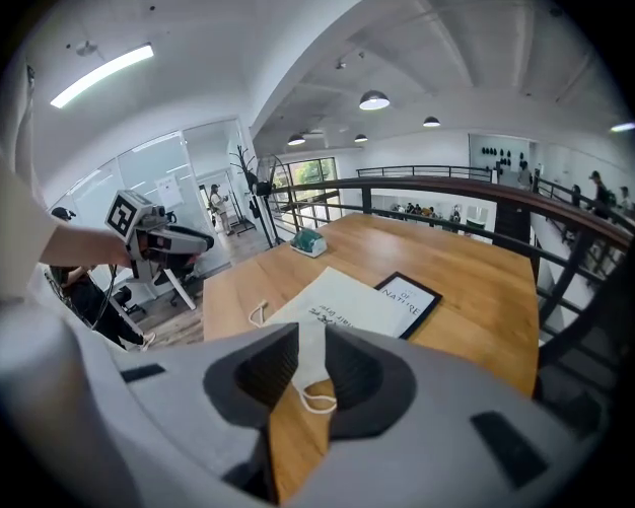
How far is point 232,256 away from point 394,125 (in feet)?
23.59

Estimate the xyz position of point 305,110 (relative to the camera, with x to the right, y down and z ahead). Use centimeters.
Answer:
(-32.5, -454.8, 373.0)

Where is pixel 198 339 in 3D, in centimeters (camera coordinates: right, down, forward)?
(-115.9, 84.6, 114.6)

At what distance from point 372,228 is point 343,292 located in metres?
0.49

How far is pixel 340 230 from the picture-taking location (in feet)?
2.65

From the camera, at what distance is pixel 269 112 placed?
1628mm

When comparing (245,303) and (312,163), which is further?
(312,163)

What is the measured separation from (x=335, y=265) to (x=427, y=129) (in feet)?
22.60

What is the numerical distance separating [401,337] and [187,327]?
2.02m

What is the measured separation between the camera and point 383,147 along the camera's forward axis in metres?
5.62

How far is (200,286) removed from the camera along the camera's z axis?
1.94 meters

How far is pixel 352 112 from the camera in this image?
4.31 meters

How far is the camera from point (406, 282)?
397mm

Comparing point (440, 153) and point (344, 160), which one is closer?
point (440, 153)

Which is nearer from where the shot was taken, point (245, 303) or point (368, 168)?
point (245, 303)

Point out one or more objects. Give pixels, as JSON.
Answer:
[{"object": "dark metal railing", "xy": [452, 185]}]

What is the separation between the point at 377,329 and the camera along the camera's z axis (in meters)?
0.29

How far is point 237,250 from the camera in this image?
2963 millimetres
